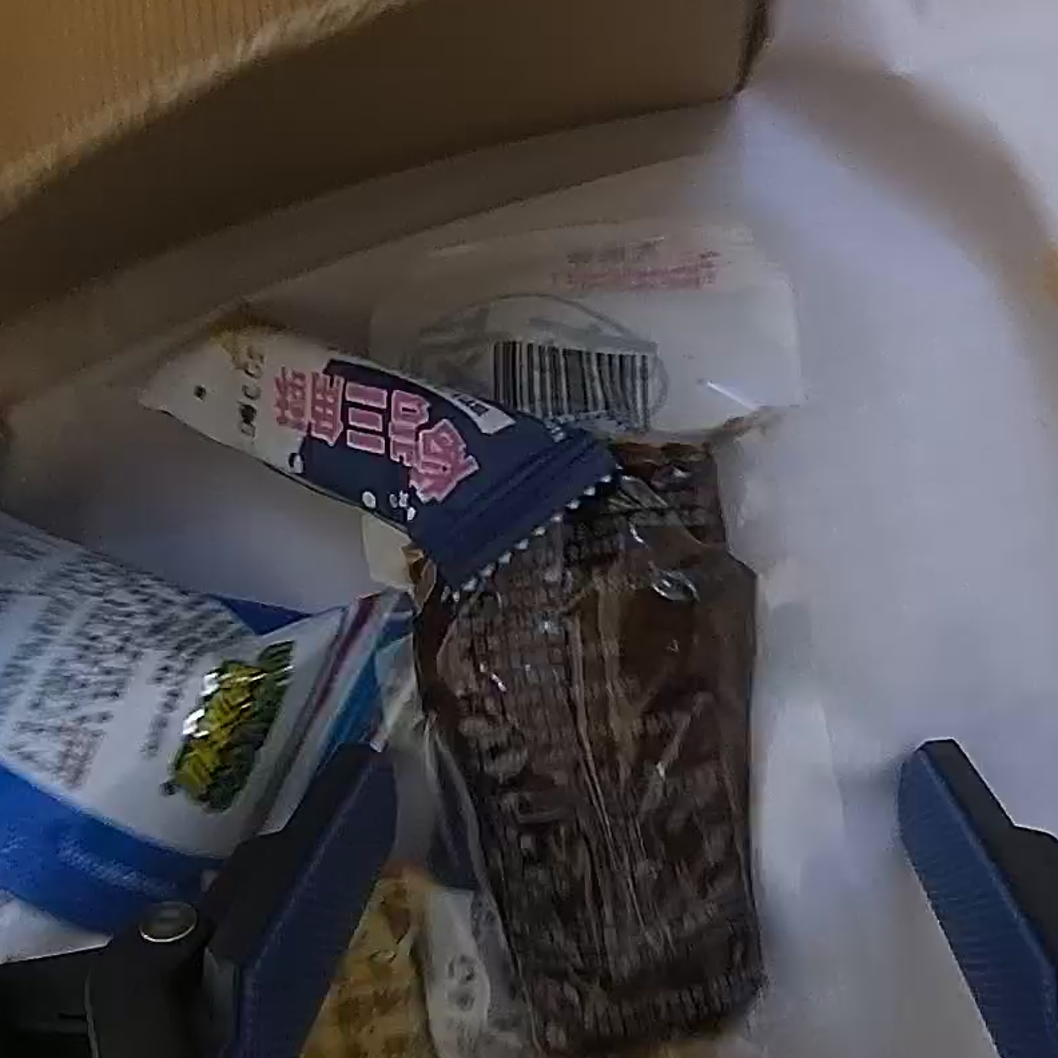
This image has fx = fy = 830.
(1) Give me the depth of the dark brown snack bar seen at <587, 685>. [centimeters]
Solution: 11.2
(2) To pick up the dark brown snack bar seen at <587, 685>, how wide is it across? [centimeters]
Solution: 4.3
